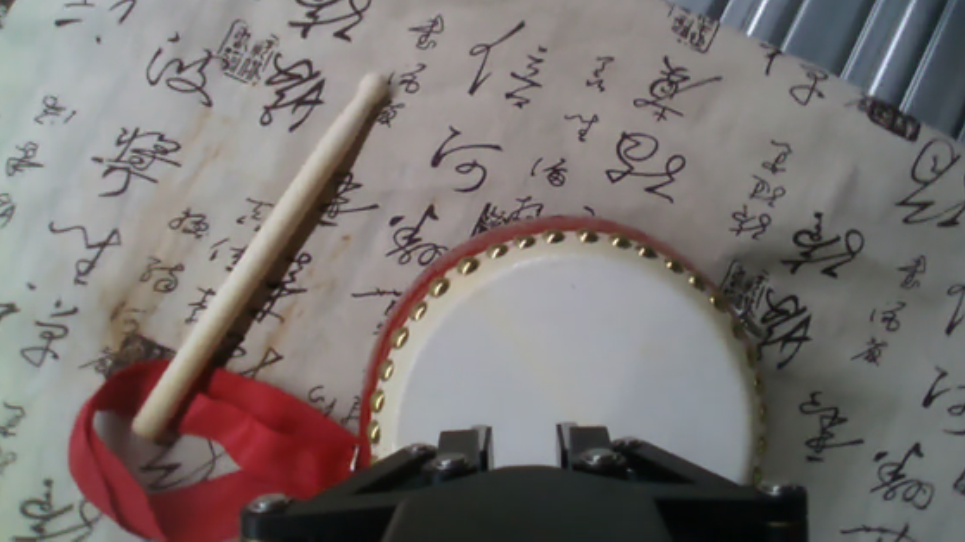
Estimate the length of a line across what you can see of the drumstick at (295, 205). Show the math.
True size ≈ 22.6 cm
Opposite edges: (140, 434), (382, 78)
Apparent size = √((382 - 140)² + (434 - 78)²) = 430 px
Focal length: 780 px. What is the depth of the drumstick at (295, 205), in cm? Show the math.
Distance from the camera = focal length · true size / apparent size = 780 · 22.6 / 430 = 41.0 cm
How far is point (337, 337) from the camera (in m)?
0.424
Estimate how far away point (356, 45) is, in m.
0.435
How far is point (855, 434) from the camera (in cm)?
43.3
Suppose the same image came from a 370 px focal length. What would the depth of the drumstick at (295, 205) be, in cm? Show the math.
Distance from the camera = focal length · true size / apparent size = 370 · 22.6 / 430 = 19.4 cm
